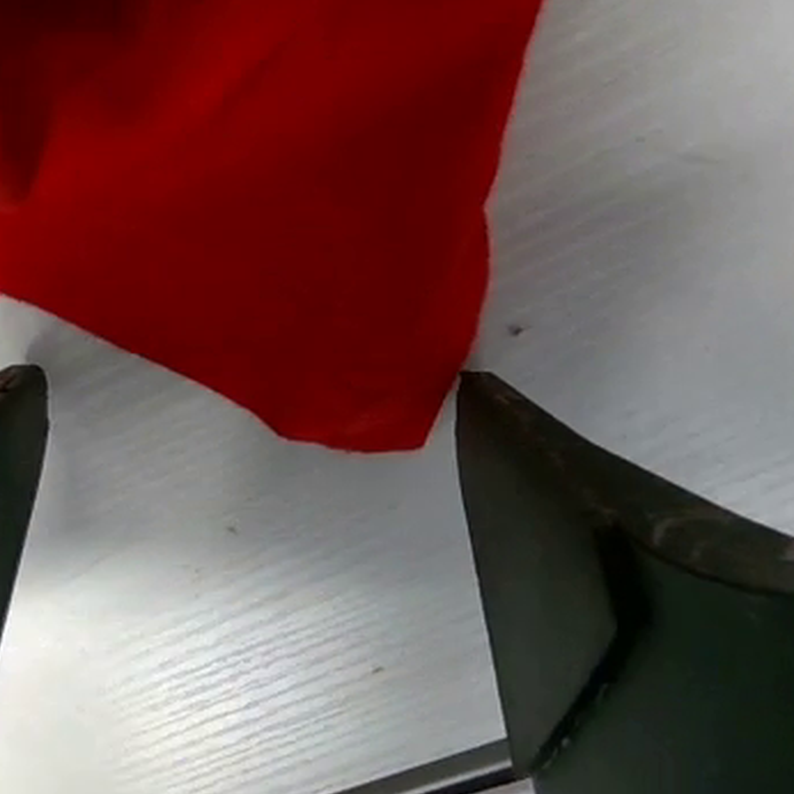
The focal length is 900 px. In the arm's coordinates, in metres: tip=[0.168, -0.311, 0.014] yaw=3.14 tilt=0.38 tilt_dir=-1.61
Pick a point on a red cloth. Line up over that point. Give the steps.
Red cloth: at (150, 17)
Where the gripper would land: (246, 389)
Gap right in the picture ≈ -0.011 m
Gap up in the picture ≈ 0.062 m
Picture right, in the arm's axes = (cos(yaw), sin(yaw)) = (cos(3.14), sin(3.14)) = (-1.000, 0.002)
Picture up, in the arm's axes = (-sin(yaw), cos(yaw)) = (-0.002, -1.000)
Move = gap right × picture right + gap up × picture up = -0.011 × (-1.000, 0.002) + 0.062 × (-0.002, -1.000) = (0.011, -0.062) m
Goal = tip + move = (0.168, -0.311) + (0.011, -0.062) = (0.179, -0.373) m
Distance to move = √(0.011² + (-0.062)²) = 0.063 m
Lined up before moving (within 0.02 m)? 0.063 ≥ 0.02, so no
